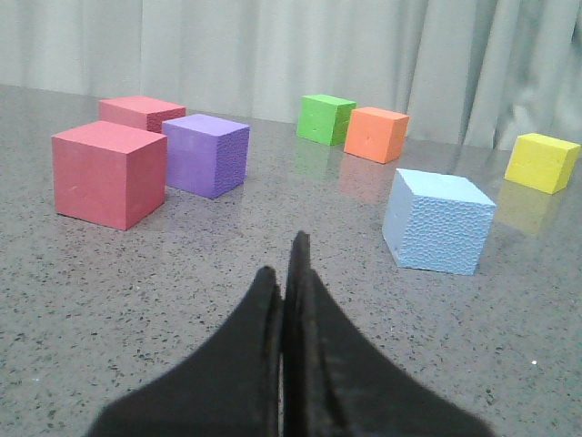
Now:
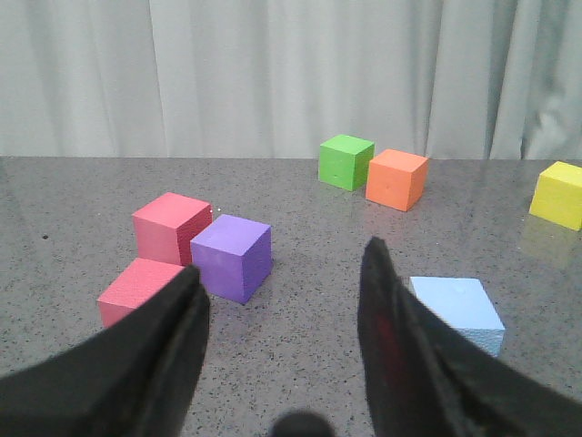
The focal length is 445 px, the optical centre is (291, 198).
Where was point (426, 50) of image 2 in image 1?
[413, 25]
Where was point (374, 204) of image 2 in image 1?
[352, 156]
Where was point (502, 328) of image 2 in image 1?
[493, 204]
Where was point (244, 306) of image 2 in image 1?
[212, 200]
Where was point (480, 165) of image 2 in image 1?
[455, 146]
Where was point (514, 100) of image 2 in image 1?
[491, 86]
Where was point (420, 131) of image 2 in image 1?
[400, 108]
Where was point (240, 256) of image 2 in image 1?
[216, 137]
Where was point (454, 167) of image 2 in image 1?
[430, 145]
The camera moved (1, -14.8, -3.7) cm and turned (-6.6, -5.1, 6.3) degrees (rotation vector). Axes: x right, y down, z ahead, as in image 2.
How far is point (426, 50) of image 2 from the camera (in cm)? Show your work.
Match in image 1: (413, 25)
Lens distortion: small
With the camera's turn undone = (413, 25) rotated by (6.6, 5.1, -6.3) degrees = (440, -59)
Shift in y = -59 - 50 = -109 px
Pixels from centre = -59 - 198 = -257 px
Depth = (focal length * move down - pixels from centre * move ahead) / shift = (445 * (-14.8) - (-257) * (-3.7)) / (-109) = (-6586 - 950.9) / (-109) = -7536.9 / (-109) = 69.1 cm
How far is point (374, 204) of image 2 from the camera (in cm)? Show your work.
Match in image 1: (352, 156)
Lens distortion: small
With the camera's turn undone = (352, 156) rotated by (6.6, 5.1, -6.3) degrees = (386, 93)
Shift in y = 93 - 204 = -111 px
Pixels from centre = 93 - 198 = -105 px
Depth = (focal length * move down - pixels from centre * move ahead) / shift = (445 * (-14.8) - (-105) * (-3.7)) / (-111) = (-6586 - 388.5) / (-111) = -6974.5 / (-111) = 62.8 cm
